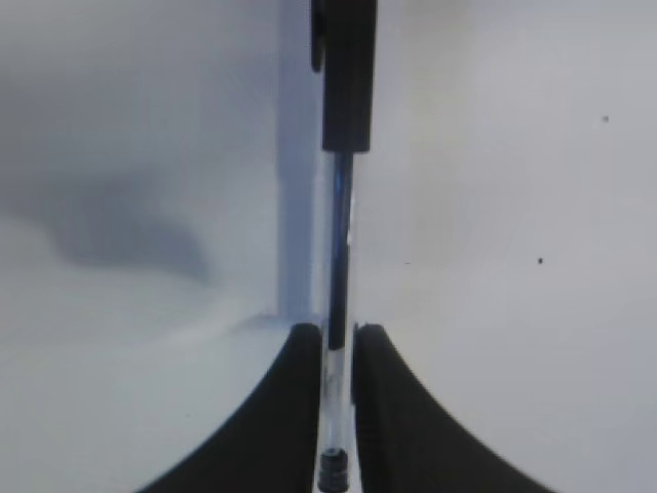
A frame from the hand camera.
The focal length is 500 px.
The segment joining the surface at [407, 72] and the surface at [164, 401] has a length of 11.8 cm.
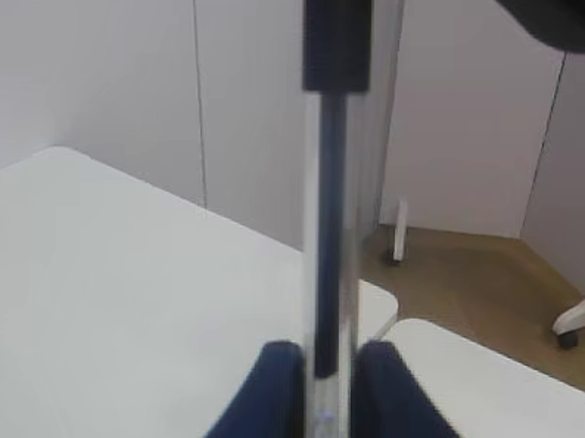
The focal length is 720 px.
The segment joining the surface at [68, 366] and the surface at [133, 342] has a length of 6.7 cm.
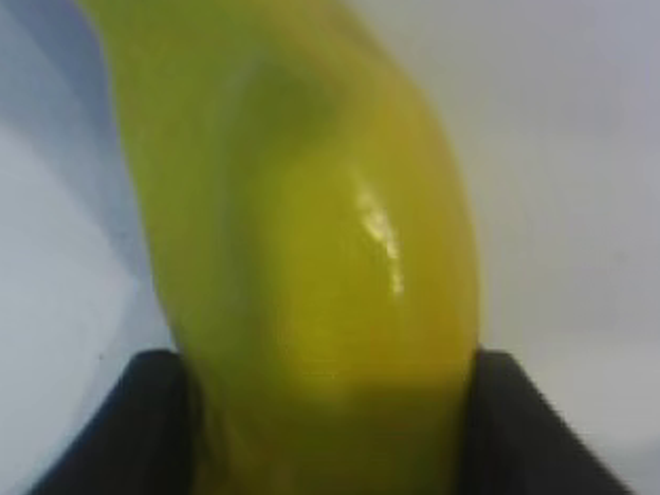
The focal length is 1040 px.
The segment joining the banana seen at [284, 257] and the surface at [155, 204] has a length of 1.7 cm.
